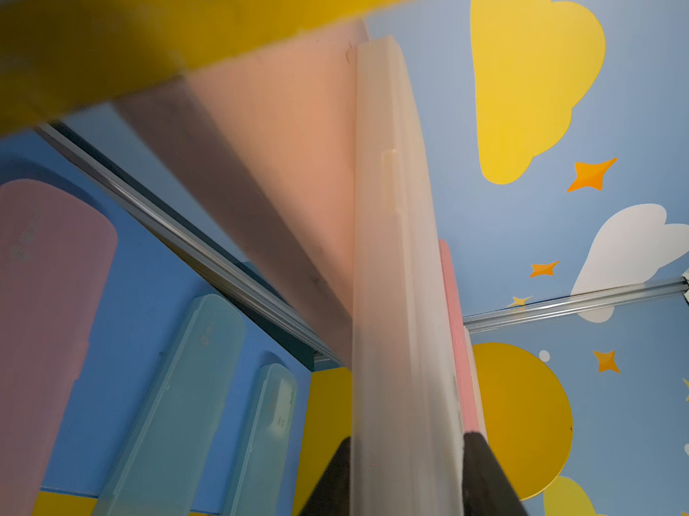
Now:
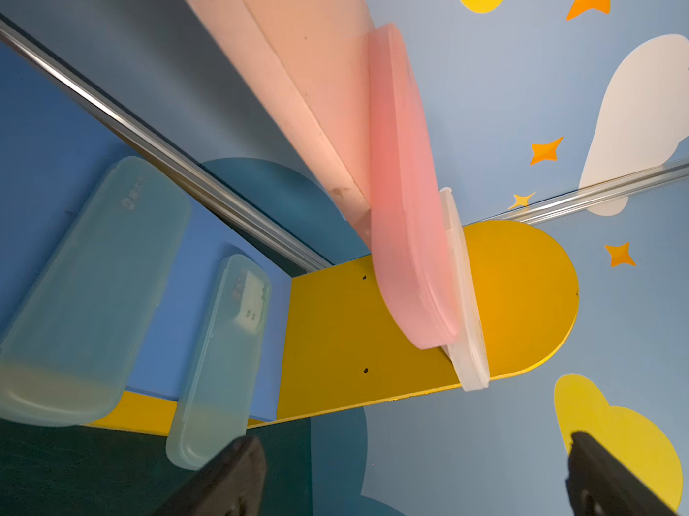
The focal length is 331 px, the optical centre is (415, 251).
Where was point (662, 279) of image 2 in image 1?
[644, 390]
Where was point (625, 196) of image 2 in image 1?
[611, 306]
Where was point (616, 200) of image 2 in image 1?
[603, 309]
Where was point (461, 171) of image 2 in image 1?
[469, 278]
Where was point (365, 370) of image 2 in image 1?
hidden
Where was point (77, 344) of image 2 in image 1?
[162, 479]
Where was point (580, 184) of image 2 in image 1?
[572, 292]
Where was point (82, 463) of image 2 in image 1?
out of view
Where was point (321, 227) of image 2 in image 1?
hidden
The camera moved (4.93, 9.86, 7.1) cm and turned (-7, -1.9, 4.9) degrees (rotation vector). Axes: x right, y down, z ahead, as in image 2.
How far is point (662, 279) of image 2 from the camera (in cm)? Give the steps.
Match in image 1: (644, 390)
Lens distortion: small, but non-square pixels can throw off triangulation
Depth ~ 66.2 cm
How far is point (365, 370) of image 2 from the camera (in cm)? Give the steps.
Match in image 1: hidden, so can't triangulate
Depth ~ 41.9 cm
